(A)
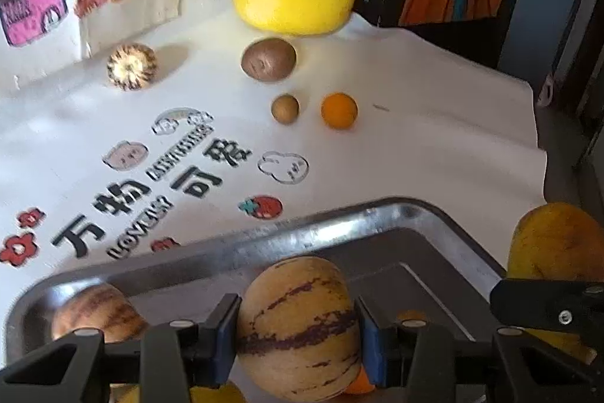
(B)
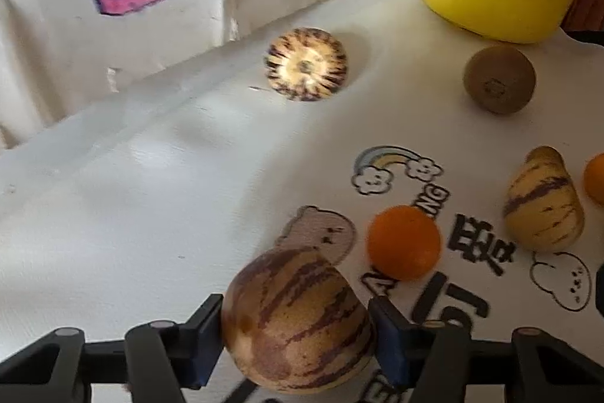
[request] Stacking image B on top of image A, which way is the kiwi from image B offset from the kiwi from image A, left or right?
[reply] Right.
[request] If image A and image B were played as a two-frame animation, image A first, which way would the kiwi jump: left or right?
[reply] Right.
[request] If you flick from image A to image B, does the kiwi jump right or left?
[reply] Right.
